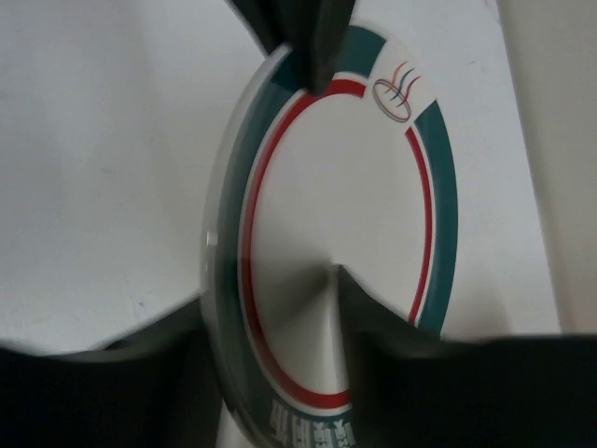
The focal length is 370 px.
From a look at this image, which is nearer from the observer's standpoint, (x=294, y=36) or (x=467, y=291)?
(x=294, y=36)

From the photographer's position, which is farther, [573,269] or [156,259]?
[573,269]

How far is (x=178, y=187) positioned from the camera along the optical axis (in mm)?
308

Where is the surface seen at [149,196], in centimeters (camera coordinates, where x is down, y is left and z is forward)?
(-2.5, 12.3, 30.0)

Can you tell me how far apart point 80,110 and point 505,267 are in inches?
18.67

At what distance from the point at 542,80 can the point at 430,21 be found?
157mm

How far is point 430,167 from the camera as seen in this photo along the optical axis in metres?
0.194

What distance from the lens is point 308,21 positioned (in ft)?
0.306

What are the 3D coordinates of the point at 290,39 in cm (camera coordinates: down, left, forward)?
(-5.2, 0.3, 10.2)

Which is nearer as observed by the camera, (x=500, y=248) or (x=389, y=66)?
(x=389, y=66)

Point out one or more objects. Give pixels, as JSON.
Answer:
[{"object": "plate", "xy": [355, 187]}]

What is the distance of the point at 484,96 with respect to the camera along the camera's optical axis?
1.455 ft

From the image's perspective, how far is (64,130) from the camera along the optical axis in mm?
280

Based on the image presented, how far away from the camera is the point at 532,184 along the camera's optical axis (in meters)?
0.474

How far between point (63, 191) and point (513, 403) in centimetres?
32.1

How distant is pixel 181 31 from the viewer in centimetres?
31.3

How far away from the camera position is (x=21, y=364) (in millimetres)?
35

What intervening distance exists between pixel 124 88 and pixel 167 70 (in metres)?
0.038
